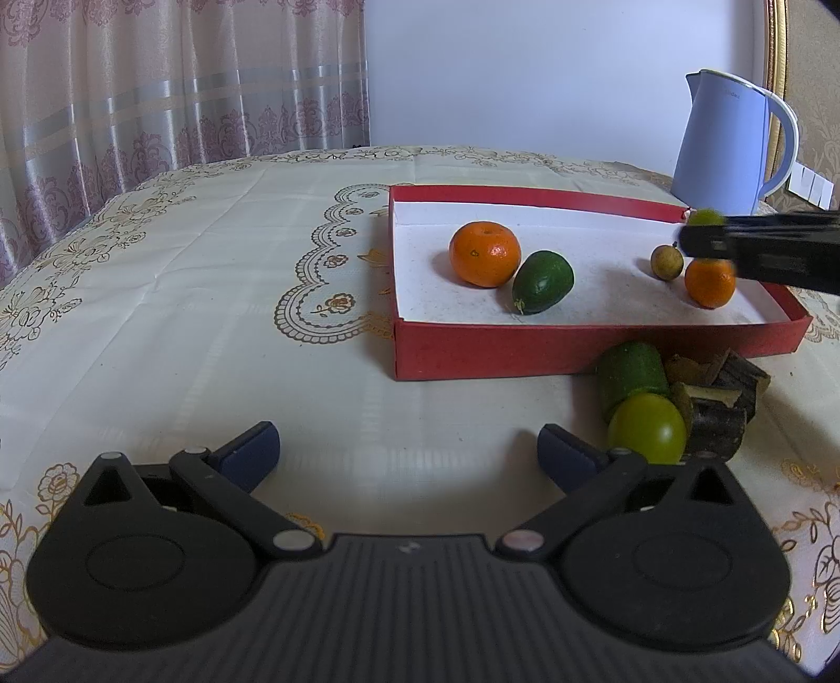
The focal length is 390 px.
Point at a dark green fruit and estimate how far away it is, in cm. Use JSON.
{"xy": [542, 282], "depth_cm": 20.2}
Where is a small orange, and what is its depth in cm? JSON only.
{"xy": [709, 284], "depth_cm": 21.9}
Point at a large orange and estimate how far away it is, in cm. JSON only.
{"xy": [484, 254], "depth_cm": 22.0}
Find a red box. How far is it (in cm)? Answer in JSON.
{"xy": [578, 350], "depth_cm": 16.6}
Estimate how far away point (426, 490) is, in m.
0.13
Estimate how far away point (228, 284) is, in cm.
24.6
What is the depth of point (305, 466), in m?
0.14
